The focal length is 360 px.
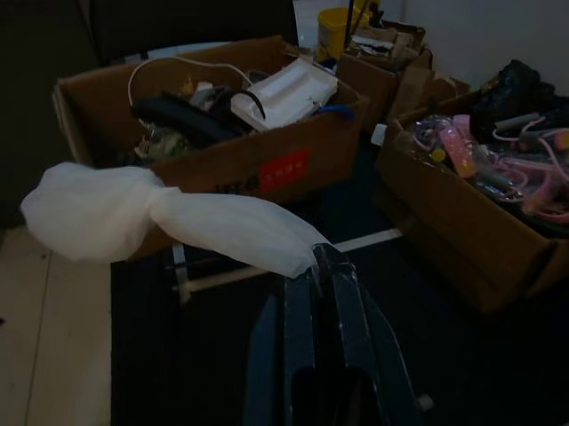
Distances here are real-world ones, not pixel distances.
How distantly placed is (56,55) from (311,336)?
3.561ft

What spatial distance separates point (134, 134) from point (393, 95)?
93.6 centimetres

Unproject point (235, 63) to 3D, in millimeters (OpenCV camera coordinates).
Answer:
(-114, -315, 770)

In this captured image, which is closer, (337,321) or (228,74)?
(337,321)

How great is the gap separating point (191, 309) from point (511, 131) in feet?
3.08

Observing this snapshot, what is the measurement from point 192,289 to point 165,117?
557 millimetres

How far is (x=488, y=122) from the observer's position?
0.95 m

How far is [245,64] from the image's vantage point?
30.74 inches

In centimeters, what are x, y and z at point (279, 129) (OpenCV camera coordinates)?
(-1.4, -12.4, 54.6)

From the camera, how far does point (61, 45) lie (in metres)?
0.88

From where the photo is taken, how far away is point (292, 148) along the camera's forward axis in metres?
0.59

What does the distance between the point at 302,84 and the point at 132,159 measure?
1.113 feet

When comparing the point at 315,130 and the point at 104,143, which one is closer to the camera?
the point at 315,130

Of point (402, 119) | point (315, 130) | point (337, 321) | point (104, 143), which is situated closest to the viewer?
point (337, 321)

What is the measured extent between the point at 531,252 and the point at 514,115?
396 mm

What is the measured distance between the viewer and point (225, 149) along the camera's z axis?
52.0cm

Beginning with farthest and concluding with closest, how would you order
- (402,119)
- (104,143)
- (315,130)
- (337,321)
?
(402,119), (104,143), (315,130), (337,321)

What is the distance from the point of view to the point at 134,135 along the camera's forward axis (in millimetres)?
753

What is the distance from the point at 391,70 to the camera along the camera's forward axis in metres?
1.30

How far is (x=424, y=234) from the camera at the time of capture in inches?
40.03

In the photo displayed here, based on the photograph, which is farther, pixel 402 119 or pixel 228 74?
pixel 402 119

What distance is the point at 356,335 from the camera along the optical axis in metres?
0.07

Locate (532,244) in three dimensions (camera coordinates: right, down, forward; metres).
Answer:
(0.492, 0.067, 0.728)
